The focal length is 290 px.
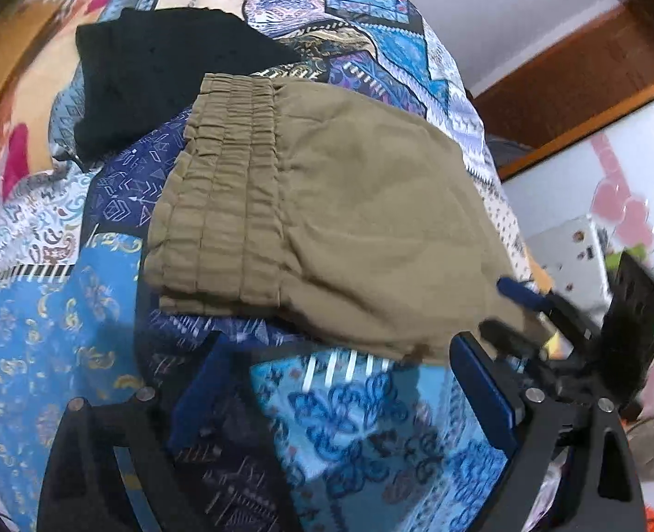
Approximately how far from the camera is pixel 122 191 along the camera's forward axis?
0.135m

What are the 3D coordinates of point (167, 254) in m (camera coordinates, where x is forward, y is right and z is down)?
(0.091, -0.057, -0.004)

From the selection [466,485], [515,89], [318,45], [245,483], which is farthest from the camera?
[515,89]

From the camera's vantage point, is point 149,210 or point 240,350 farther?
point 149,210

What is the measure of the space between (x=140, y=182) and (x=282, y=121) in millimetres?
96

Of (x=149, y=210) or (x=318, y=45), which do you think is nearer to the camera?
(x=149, y=210)

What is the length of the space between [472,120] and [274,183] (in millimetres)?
549

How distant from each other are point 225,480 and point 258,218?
0.102 metres

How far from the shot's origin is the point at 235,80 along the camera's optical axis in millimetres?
157

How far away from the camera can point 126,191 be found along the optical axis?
137mm

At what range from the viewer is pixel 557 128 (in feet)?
4.396

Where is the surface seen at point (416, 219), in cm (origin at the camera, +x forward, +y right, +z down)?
(15.3, 5.1, -2.6)

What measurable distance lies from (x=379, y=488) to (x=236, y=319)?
0.093m

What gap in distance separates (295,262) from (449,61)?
65.0 cm

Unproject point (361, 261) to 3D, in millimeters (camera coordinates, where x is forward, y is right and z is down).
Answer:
(125, 15, -2)

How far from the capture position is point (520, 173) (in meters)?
1.208

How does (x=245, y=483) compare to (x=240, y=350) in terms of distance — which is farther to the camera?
(x=240, y=350)

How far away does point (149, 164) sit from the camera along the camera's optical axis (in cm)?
15.1

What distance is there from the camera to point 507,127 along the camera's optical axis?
1.688m

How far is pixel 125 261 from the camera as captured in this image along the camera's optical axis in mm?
119

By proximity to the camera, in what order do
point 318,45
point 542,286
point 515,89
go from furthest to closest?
point 515,89 > point 542,286 > point 318,45

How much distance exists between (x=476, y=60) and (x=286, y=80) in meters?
2.290

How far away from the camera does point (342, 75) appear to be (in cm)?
23.5
